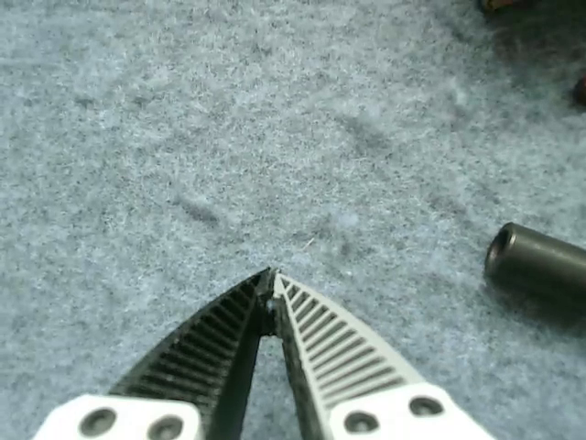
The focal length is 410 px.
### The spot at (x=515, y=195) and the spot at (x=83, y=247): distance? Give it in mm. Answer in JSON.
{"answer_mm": 156}

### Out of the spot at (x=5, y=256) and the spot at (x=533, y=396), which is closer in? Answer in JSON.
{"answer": "spot at (x=533, y=396)"}

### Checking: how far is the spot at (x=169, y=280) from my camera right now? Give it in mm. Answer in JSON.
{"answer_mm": 151}

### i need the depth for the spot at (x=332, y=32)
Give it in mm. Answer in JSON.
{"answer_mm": 156}

